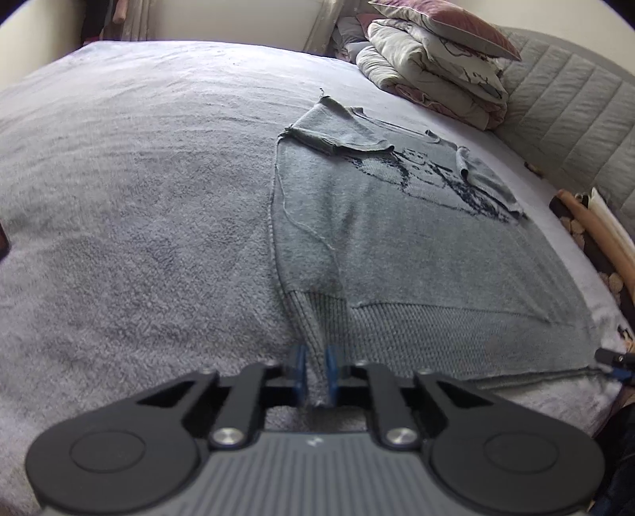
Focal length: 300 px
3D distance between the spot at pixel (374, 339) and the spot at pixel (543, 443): 129 millimeters
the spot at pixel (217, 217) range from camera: 218 millimeters
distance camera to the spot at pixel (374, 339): 173 millimeters
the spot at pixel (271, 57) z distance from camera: 884 millimeters
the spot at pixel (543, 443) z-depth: 45 millimeters
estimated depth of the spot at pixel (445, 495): 40 millimeters
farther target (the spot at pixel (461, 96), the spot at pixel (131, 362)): The spot at pixel (461, 96)
